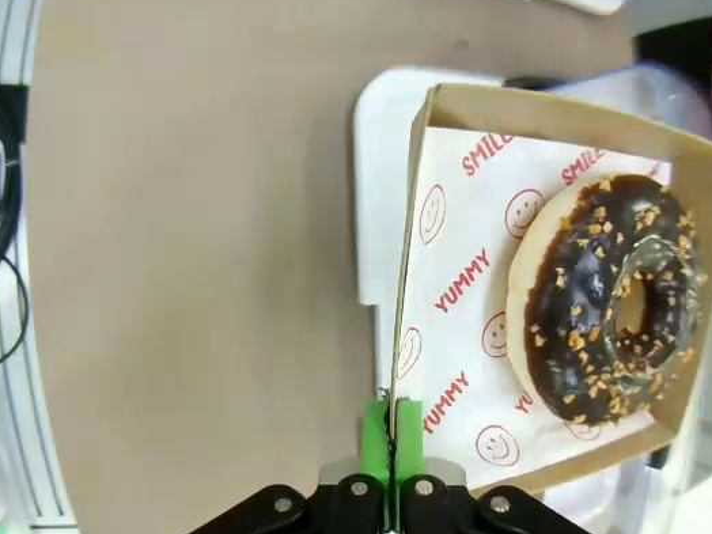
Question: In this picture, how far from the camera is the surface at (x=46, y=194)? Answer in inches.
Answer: Approximately 12.3 in.

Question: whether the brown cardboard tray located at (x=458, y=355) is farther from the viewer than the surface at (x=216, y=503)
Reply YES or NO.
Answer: NO

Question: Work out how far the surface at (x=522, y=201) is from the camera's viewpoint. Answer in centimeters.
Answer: About 16.4 cm from the camera.

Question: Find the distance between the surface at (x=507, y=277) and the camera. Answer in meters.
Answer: The camera is 0.165 m from the surface at (x=507, y=277).

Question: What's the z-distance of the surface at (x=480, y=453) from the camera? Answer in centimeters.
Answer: About 17.4 cm.

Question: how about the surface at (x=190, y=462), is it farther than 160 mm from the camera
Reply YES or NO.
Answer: YES

